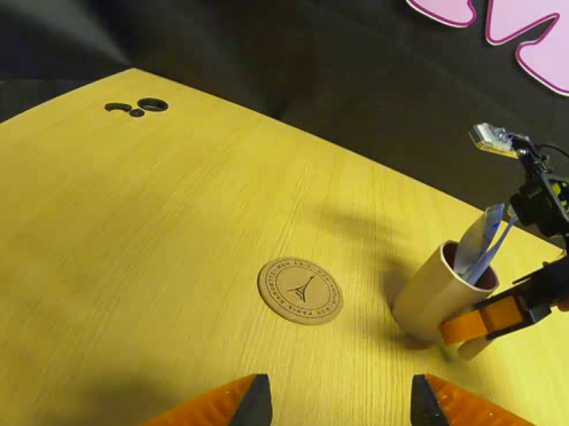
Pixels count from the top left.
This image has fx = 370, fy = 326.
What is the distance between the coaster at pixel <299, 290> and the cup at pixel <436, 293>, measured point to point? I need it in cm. 13.5 cm
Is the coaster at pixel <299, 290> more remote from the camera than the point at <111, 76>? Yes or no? No
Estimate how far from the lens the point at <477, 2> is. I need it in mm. 423 mm
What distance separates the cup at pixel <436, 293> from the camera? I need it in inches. 12.7 in
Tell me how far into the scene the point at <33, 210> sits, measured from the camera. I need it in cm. 31.3 cm
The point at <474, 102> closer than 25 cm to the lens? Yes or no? No
